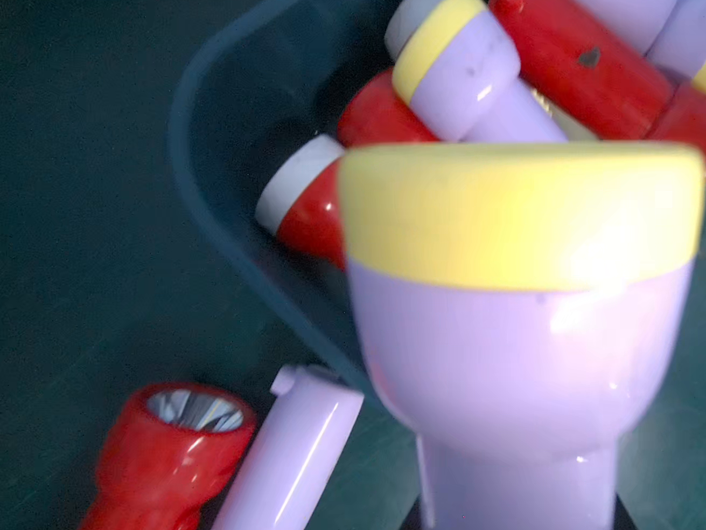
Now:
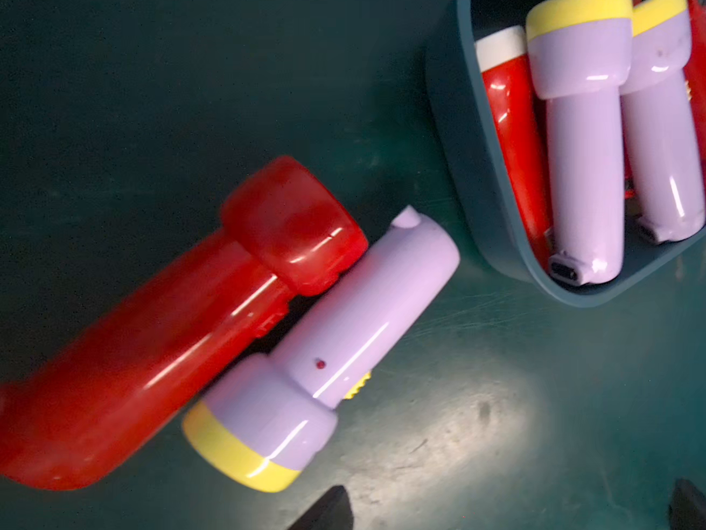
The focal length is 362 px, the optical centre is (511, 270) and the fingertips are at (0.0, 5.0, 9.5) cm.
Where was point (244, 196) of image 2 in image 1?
[104, 462]
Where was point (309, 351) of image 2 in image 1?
out of view
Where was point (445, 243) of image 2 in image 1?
[325, 394]
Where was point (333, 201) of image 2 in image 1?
[174, 425]
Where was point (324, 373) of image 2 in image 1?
out of view
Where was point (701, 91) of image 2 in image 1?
[573, 79]
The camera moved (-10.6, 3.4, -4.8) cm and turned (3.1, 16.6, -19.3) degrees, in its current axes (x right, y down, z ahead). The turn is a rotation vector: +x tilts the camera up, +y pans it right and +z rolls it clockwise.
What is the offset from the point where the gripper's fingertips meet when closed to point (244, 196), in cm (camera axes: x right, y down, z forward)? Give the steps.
Same point in image 1: (104, 462)
Lens distortion: small
Without the rotation = (104, 462) rotated by (-3.1, -16.6, 19.3) degrees = (-379, 348)
Disparity in x = -379 - 244 = -623 px
Pixels from centre = -379 - 511 = -890 px
Depth = (focal length * move right - pixels from centre * move ahead) / disparity = (362 * (-10.6) - (-890) * (-4.8)) / (-623) = (-3837.2 - 4272) / (-623) = -8109.2 / (-623) = 13.0 cm
Right of the camera ~ -9.6 cm
Down from the camera ~ -2.5 cm
Offset = (right, down, depth) - fingertips = (-9.6, -2.5, 13.0) - (0.0, 5.0, 9.5) = (-9.6, -7.5, 3.5) cm
Would closing now pinch that exact spot? no
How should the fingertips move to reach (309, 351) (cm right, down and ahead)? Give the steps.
Same point in image 1: out of view, so can't triangulate
Depth ~ 14.8 cm
Right of the camera ~ -8.2 cm
Down from the camera ~ 3.1 cm
Offset = (right, down, depth) - fingertips = (-8.2, 3.1, 14.8) - (0.0, 5.0, 9.5) = (-8.2, -1.9, 5.3) cm
Would closing now pinch that exact spot? no
